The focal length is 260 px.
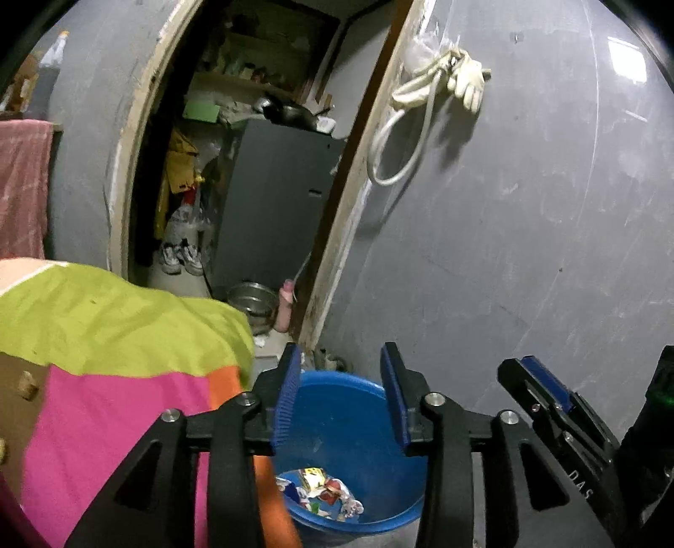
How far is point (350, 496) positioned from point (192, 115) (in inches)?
76.69

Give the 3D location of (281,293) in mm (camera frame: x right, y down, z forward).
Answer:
(-238, 38, 1066)

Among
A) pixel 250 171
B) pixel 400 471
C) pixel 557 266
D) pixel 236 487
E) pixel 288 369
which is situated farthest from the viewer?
pixel 250 171

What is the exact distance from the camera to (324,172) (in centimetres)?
108.8

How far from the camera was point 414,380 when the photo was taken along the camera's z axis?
0.09m

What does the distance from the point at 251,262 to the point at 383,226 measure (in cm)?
60.8

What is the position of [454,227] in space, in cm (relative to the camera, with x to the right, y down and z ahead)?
(30.7, -15.0, 62.3)

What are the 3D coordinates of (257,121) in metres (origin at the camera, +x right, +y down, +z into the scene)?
(-0.311, -0.626, 0.815)

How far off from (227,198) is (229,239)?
0.18 meters

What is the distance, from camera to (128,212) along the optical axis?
1.679 ft

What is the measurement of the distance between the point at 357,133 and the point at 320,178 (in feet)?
1.20

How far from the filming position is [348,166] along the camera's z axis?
2.630 feet

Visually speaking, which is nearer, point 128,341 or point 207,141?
point 128,341

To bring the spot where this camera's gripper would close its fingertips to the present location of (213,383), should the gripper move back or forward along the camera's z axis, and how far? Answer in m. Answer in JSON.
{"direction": "forward", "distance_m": 0.046}

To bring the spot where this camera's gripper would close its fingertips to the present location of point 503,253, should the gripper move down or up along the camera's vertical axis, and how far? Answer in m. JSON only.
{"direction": "up", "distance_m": 0.106}

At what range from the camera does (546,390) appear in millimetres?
101

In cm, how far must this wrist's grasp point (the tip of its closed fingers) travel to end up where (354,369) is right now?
86.4

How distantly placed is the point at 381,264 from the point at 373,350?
298mm

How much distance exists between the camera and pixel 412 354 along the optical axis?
2.354 feet

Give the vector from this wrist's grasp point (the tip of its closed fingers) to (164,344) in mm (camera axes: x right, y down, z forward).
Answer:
(-157, 20, 60)

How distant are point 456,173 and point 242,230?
0.84 metres

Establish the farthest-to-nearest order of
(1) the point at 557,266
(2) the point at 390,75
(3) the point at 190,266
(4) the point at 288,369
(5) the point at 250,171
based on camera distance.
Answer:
(3) the point at 190,266
(5) the point at 250,171
(2) the point at 390,75
(1) the point at 557,266
(4) the point at 288,369

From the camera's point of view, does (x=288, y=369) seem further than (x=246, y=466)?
Yes

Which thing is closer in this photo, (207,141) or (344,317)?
(344,317)

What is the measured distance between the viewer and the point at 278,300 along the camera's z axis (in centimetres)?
108.9

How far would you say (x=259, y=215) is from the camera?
1030 mm

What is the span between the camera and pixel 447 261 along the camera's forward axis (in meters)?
0.64
